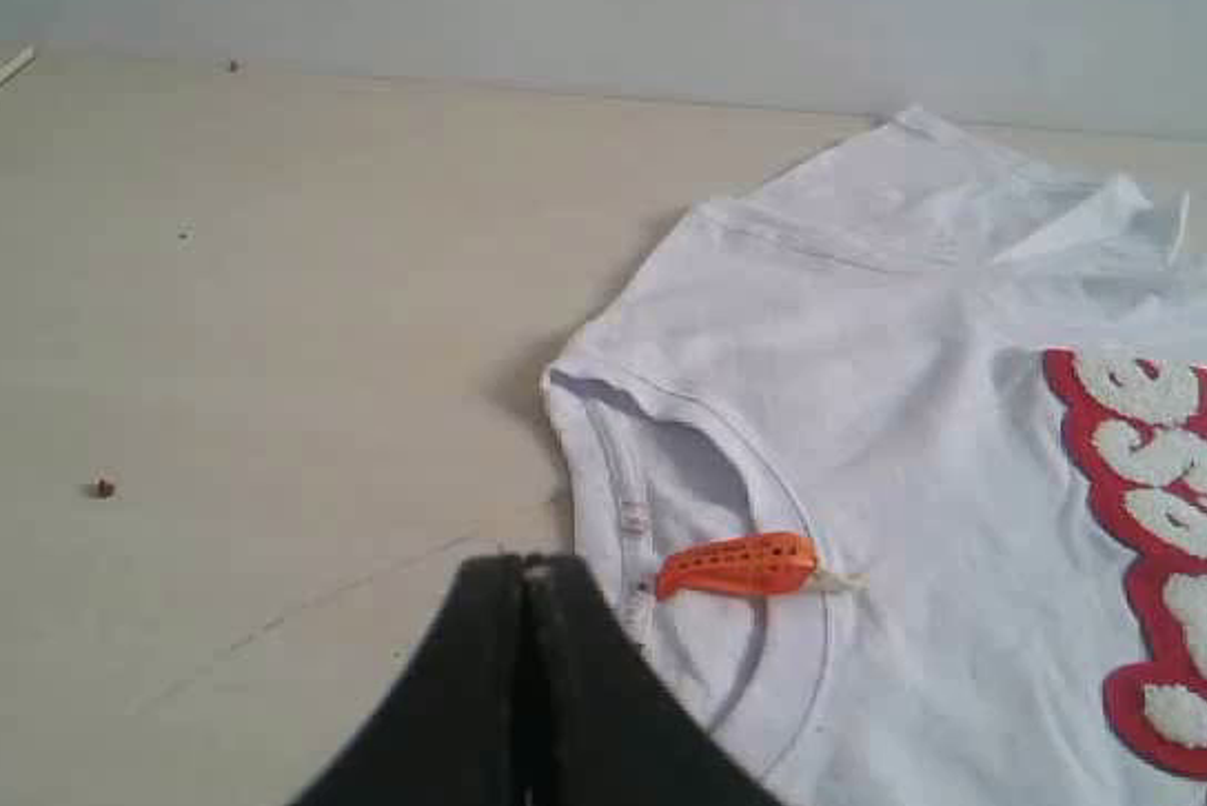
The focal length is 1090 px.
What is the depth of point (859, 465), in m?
0.399
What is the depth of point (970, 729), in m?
0.310
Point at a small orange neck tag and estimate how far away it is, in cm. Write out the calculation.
Position in the image: (737, 565)
Endpoints: (656, 575), (821, 561)
Apparent size = √((821 − 656)² + (575 − 561)²) = 166 px
True size ≈ 5.1 cm
Distance from the camera = focal length × true size ÷ apparent size = 1090 × 5.1 ÷ 166 = 33.5 cm
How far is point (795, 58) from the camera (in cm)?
65.2
